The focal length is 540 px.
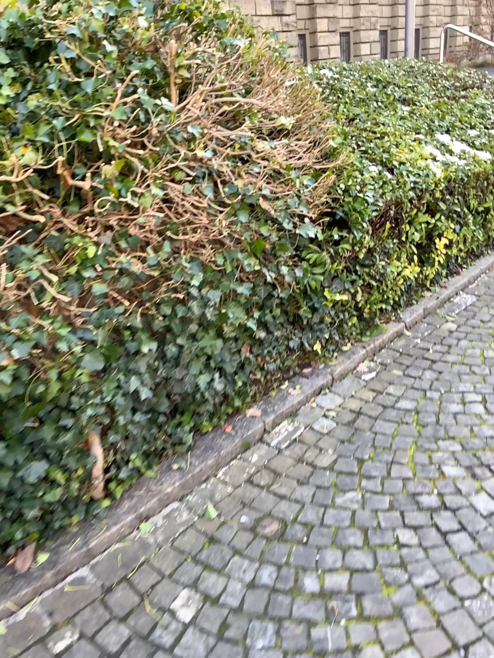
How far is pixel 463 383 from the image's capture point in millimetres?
2885

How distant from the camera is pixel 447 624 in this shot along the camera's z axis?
5.38ft

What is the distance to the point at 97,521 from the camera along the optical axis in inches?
81.4

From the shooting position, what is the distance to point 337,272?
10.0 feet

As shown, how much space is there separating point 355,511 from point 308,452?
0.41 meters

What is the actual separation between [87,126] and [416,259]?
8.05 feet

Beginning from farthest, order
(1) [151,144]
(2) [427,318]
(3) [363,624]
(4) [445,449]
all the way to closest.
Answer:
1. (2) [427,318]
2. (4) [445,449]
3. (1) [151,144]
4. (3) [363,624]

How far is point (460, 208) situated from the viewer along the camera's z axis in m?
4.02

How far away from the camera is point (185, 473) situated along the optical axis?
2324mm

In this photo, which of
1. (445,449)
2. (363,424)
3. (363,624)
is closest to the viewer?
(363,624)

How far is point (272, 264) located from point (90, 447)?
3.88 feet

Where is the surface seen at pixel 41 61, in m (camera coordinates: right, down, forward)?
(-0.82, -1.05, 2.19)

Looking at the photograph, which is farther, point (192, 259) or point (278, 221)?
point (278, 221)

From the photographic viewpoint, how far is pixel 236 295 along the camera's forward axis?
8.03 feet

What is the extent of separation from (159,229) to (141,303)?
0.31 meters

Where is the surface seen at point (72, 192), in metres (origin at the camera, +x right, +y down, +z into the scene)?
(-0.61, -0.45, 1.92)

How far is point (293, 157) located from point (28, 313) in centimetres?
153

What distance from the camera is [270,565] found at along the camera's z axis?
1911mm

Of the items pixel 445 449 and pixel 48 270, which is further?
pixel 445 449

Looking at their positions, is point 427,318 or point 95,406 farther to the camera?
point 427,318

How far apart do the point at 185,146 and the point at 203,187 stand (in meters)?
0.19

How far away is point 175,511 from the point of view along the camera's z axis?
85.4 inches

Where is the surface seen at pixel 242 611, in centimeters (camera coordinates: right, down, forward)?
(-1, 94, 176)
